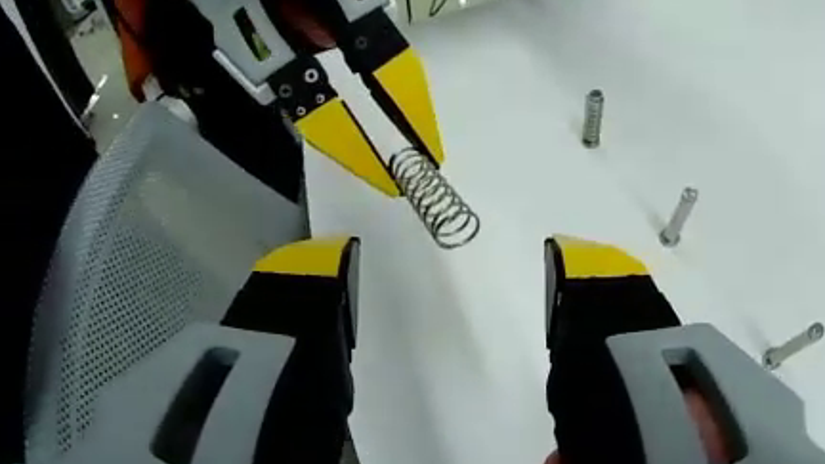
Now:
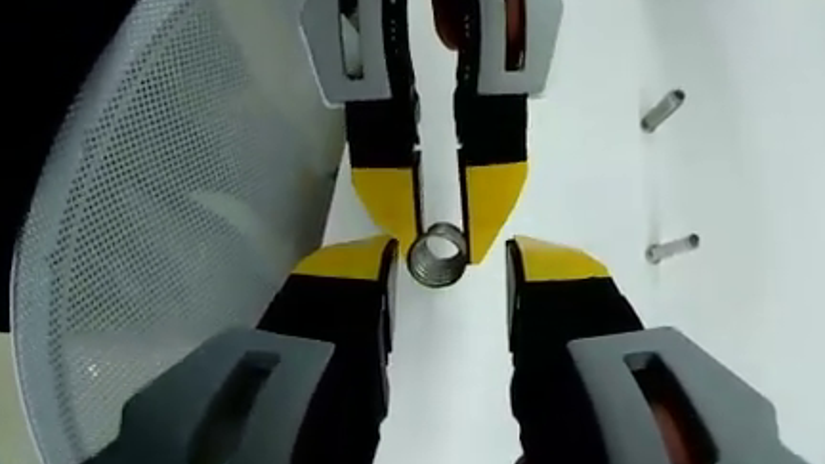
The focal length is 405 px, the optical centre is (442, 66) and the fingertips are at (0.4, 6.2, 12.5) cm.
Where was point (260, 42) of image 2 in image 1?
[196, 231]
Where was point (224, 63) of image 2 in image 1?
[171, 261]
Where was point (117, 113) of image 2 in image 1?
[82, 313]
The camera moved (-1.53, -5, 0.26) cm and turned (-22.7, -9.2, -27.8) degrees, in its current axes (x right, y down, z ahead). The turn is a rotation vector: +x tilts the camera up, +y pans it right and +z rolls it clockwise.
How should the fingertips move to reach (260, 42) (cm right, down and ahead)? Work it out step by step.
Same point in image 1: (196, 231)
Lens distortion: too large to triangulate
Estimated depth ≈ 26.2 cm
Right of the camera ≈ -12.7 cm
Down from the camera ≈ -1.6 cm
From the fingertips = (right, down, depth) - fingertips = (-12.7, -1.6, 26.2) - (0.4, 6.2, 12.5) = (-13.1, -7.8, 13.7) cm
Would closing now pinch that exact spot? no
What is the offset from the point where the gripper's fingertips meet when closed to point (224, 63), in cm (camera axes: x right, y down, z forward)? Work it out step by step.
Same point in image 1: (171, 261)
Lens distortion: too large to triangulate
Estimated depth ≈ 23.8 cm
Right of the camera ≈ -14.3 cm
Down from the camera ≈ -0.2 cm
From the fingertips = (right, down, depth) - fingertips = (-14.3, -0.2, 23.8) - (0.4, 6.2, 12.5) = (-14.7, -6.4, 11.3) cm
Would closing now pinch that exact spot? no
